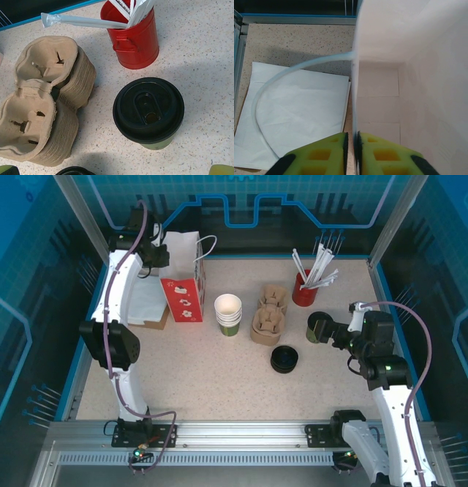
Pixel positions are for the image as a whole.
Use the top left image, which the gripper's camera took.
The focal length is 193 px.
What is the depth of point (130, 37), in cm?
32.2
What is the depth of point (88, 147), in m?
0.362
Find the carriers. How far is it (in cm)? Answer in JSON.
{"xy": [45, 101], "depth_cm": 29.1}
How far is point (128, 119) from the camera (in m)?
0.230
